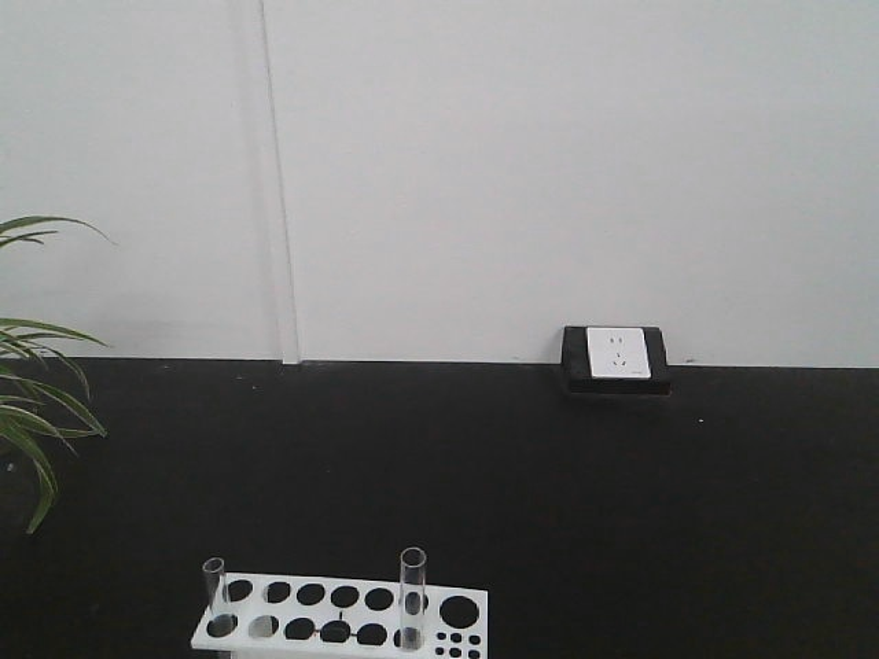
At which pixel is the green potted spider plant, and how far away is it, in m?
(32, 393), 0.887 m
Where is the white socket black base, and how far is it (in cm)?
(595, 360), 99.7 cm
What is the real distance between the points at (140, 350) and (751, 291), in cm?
97.2
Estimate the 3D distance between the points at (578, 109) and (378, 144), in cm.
28.0
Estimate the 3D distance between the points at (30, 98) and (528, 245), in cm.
72.5
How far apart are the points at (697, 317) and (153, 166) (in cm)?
84.8
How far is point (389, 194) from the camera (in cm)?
98.0
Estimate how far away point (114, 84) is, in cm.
92.5
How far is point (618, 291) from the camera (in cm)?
102.8
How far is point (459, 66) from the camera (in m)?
0.900
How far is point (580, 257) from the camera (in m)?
1.002
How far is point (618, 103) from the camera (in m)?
0.919
